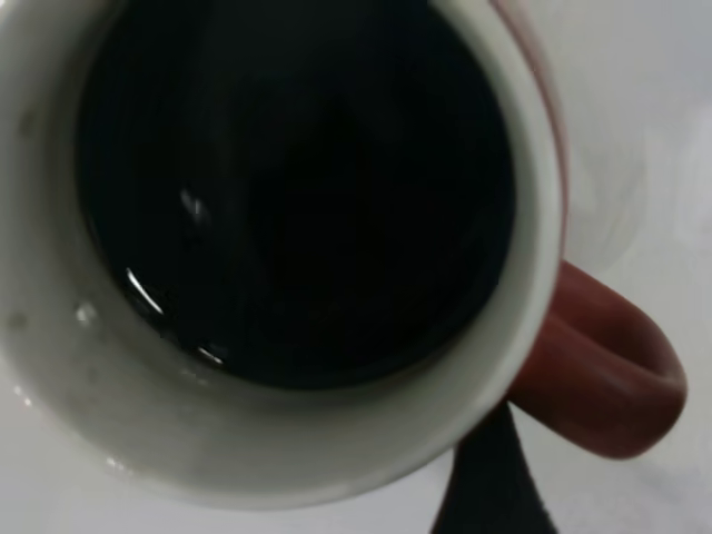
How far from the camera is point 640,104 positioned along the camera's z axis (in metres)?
0.173

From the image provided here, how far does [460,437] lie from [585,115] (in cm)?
10.6

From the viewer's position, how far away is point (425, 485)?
9.1 cm

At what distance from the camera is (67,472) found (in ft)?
0.767

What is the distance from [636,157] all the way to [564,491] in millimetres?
103

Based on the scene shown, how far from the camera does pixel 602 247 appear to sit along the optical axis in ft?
0.612

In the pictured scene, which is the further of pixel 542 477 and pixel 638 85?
pixel 542 477

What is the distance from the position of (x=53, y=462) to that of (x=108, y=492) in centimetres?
2.1

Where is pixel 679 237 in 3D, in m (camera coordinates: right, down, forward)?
(0.084, -0.010, 0.183)

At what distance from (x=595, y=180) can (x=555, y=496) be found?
98 millimetres

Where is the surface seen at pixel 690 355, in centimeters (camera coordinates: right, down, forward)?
(9.1, 2.2, 19.3)

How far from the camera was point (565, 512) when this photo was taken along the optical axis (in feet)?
0.699

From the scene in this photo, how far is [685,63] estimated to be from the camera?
0.169 metres

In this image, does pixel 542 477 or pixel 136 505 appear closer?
pixel 542 477

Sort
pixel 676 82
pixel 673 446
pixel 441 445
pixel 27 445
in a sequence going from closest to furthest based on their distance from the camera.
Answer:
1. pixel 441 445
2. pixel 676 82
3. pixel 673 446
4. pixel 27 445

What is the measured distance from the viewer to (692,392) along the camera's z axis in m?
0.196

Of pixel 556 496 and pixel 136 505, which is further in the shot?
pixel 136 505

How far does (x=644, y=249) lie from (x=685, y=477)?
0.072m

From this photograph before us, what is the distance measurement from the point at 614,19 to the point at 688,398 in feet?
0.349

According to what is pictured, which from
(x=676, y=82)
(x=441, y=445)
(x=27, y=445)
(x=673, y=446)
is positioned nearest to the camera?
(x=441, y=445)

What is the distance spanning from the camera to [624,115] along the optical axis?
0.175 m

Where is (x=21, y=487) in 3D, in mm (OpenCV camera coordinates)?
(-118, 74, 238)

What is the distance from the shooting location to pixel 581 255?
7.40 inches
